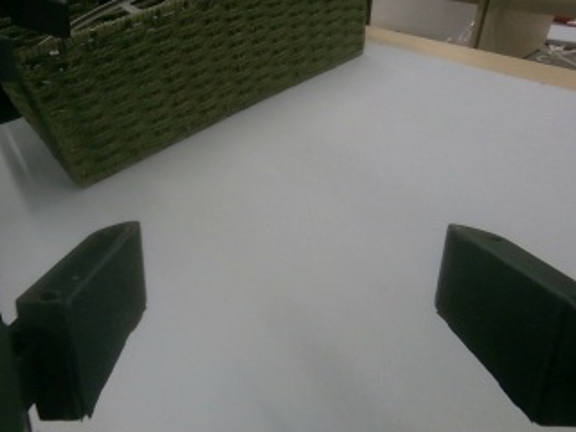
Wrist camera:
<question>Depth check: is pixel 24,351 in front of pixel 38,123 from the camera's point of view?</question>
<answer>Yes.</answer>
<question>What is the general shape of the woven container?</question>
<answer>It appears to be a rectangular box shape with sides that slope inward toward the base.</answer>
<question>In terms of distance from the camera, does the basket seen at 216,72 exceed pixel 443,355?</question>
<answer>Yes.</answer>
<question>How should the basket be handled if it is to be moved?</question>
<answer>It should be grasped firmly but gently by its rim or sides and kept level, so that the weave is not damaged and nothing inside spills.</answer>
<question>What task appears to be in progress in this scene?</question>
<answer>The gripper appears to be held open above a mostly bare surface, with no object grasped and no specific task evident.</answer>
